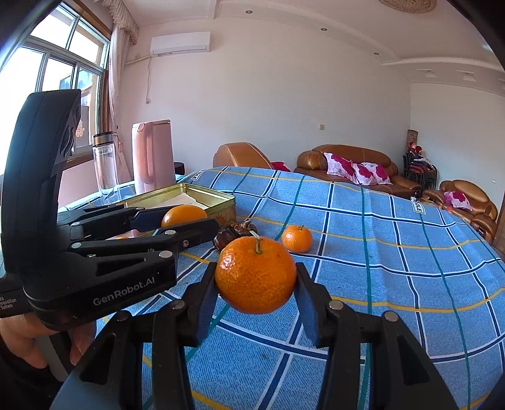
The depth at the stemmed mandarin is 90 millimetres.
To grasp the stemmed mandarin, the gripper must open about 43 millimetres.
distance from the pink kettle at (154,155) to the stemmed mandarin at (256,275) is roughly 507 millimetres
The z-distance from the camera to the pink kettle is 464 millimetres.
